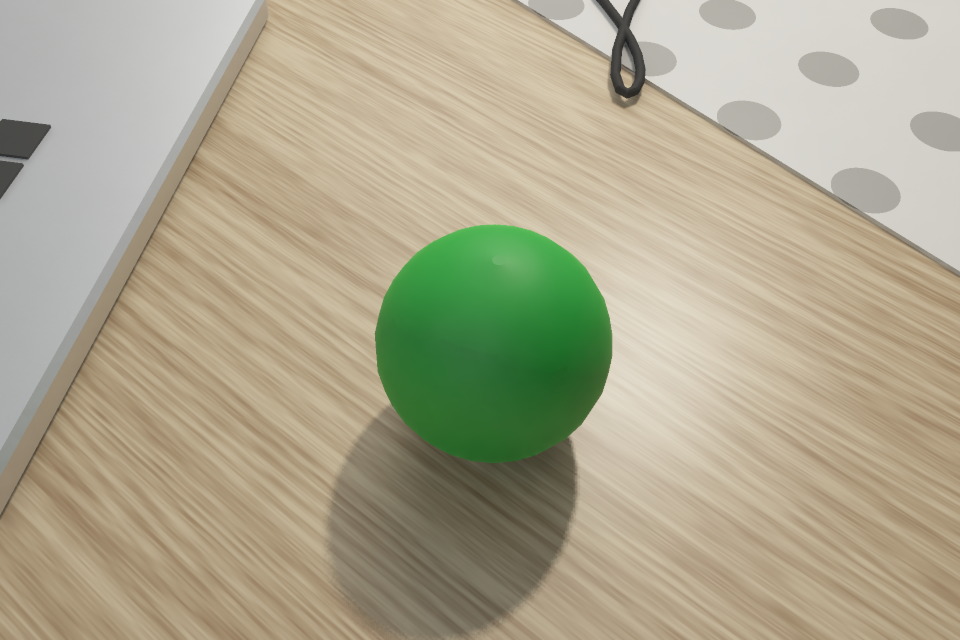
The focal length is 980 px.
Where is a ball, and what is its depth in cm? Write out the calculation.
Position in the image: (493, 343)
Endpoints: (435, 241), (551, 445)
Span in pixels = √((551 − 435)² + (445 − 241)²) = 235 px
True span ≈ 5.3 cm
Depth = focal length × true span / span in pixels = 980 × 5.3 / 235 = 22.1 cm
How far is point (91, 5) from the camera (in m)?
0.356
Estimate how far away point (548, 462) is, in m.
0.248
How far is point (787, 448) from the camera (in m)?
0.253
